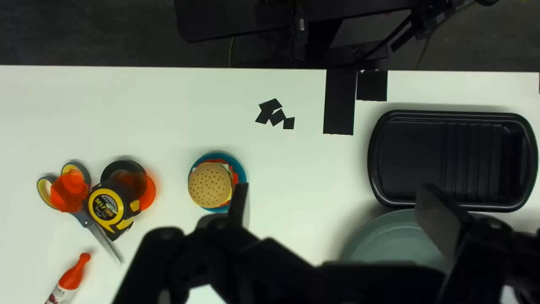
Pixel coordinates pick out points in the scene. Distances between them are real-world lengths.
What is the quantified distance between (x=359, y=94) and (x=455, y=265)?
0.47 m

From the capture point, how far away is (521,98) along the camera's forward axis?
1.664 feet

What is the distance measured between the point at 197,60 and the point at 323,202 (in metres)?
1.06

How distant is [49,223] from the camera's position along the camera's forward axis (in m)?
0.56

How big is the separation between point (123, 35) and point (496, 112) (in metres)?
1.43

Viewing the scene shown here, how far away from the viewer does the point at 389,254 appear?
51.3cm

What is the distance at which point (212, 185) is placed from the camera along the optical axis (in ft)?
1.58

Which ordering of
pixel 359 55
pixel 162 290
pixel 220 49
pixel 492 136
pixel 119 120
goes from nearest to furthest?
1. pixel 162 290
2. pixel 492 136
3. pixel 119 120
4. pixel 359 55
5. pixel 220 49

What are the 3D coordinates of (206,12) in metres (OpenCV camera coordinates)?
(-0.151, -0.323, 0.714)

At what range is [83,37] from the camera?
139.8 centimetres

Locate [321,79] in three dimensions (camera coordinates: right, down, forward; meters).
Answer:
(0.086, -0.125, 0.526)

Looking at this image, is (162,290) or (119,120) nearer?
(162,290)

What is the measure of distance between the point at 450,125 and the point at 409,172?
0.10 meters

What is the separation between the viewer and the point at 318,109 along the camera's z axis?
0.53 m

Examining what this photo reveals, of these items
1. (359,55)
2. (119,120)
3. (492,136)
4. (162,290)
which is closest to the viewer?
(162,290)

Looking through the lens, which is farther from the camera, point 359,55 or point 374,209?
point 359,55

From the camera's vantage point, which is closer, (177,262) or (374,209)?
(177,262)

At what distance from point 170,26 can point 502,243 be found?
1.49 meters

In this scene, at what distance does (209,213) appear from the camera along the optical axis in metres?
0.53

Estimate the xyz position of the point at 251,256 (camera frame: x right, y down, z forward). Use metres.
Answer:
(-0.006, 0.031, 0.091)

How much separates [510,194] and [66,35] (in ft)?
5.58

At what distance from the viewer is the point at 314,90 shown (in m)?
0.53

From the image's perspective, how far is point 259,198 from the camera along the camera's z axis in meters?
0.53
